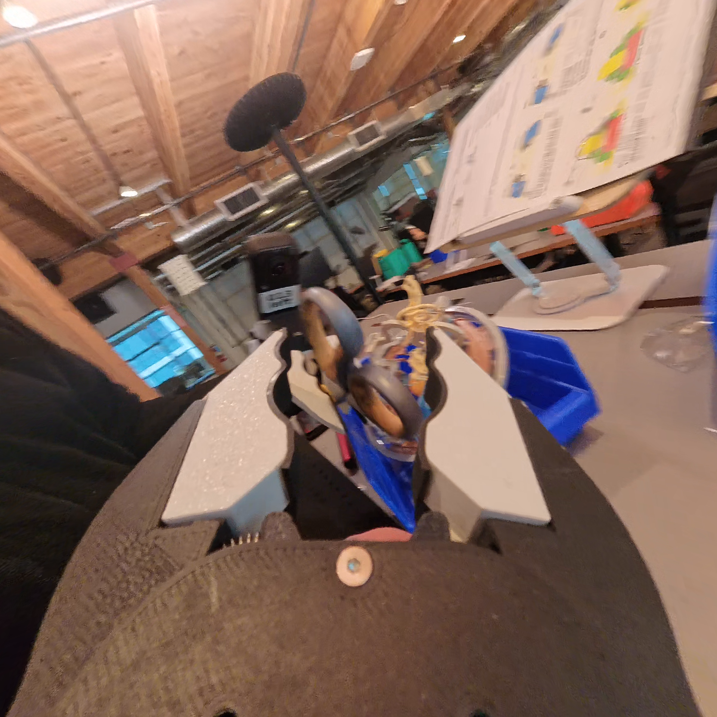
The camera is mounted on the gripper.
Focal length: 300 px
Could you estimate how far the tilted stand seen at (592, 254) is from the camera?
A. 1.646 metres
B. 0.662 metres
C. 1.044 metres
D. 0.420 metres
D.
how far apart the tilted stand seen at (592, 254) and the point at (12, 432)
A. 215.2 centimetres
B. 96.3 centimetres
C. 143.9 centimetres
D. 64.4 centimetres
D.
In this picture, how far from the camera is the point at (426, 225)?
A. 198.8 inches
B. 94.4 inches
B.
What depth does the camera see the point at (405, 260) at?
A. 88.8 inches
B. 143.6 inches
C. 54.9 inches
B.
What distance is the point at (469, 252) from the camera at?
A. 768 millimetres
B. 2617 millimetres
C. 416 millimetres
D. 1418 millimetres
B.
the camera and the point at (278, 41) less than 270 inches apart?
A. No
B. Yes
B.
